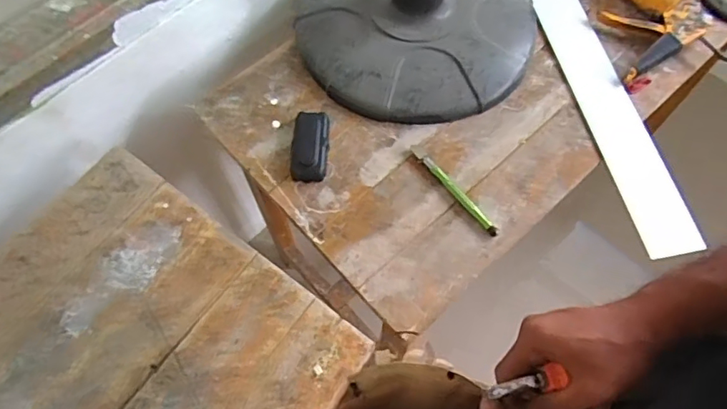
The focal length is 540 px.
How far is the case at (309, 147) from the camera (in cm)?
78.9
